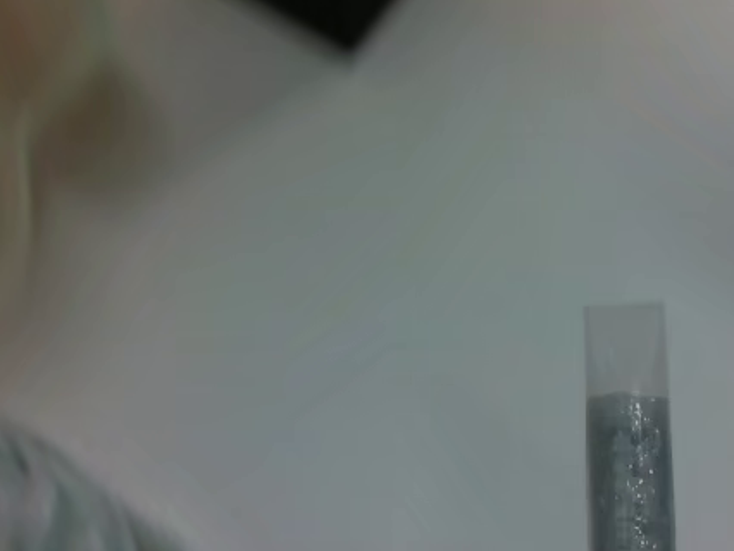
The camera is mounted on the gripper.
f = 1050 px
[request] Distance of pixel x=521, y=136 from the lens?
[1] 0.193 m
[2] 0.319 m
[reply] 2
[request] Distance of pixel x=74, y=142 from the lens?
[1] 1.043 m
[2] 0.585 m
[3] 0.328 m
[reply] 3
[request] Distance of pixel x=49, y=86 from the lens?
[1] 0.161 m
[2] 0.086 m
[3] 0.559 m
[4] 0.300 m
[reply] 4
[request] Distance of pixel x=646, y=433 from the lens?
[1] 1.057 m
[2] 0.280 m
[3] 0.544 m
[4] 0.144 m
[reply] 2
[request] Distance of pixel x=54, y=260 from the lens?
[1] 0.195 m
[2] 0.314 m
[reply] 2
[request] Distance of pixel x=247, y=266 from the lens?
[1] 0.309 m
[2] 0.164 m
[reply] 1
